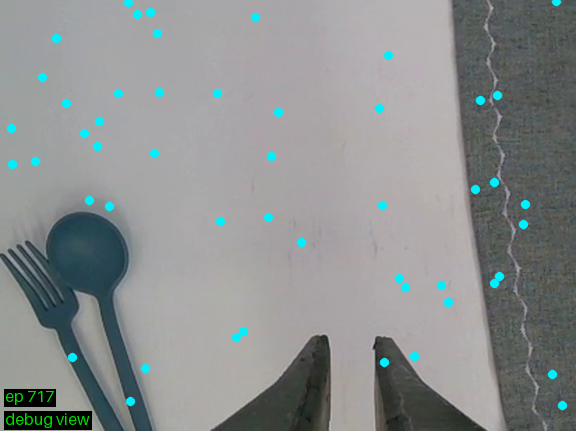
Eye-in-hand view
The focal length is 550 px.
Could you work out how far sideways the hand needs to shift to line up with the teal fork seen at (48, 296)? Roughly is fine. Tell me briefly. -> Roughly 17 centimeters to the left.
